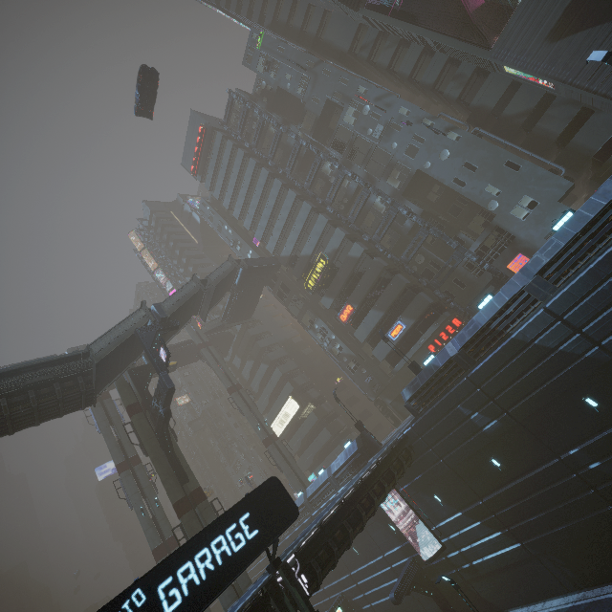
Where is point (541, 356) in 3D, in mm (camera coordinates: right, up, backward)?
(12770, -2720, -16578)

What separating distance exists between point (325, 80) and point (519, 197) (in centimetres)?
2581

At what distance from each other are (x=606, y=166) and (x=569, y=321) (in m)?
17.0

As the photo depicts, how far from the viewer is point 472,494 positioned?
20.6 metres

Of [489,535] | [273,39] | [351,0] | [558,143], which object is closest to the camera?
[489,535]

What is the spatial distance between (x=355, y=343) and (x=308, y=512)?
19.8 m

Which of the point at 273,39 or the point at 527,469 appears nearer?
the point at 527,469

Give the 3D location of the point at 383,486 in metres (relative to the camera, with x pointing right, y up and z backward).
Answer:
(4.87, -11.28, -19.14)

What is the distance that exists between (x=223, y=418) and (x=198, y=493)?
1956 inches

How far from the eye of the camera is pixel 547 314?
16.1 m

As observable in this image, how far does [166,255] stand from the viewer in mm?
65000

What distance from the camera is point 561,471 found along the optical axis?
1688 centimetres

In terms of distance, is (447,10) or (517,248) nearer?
(517,248)

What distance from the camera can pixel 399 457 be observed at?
2120 cm

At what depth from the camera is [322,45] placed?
123 feet

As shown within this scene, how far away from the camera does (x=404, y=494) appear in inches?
947

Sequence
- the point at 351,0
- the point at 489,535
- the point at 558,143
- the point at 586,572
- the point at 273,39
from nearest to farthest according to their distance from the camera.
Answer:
the point at 586,572
the point at 489,535
the point at 558,143
the point at 351,0
the point at 273,39

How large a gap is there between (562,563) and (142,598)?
22400 mm

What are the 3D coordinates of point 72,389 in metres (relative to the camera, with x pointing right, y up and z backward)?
(-16.05, -5.74, -21.00)

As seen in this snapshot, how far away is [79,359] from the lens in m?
21.7

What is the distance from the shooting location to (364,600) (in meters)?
29.1

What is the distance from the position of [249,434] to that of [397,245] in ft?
181

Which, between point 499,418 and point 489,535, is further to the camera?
point 489,535
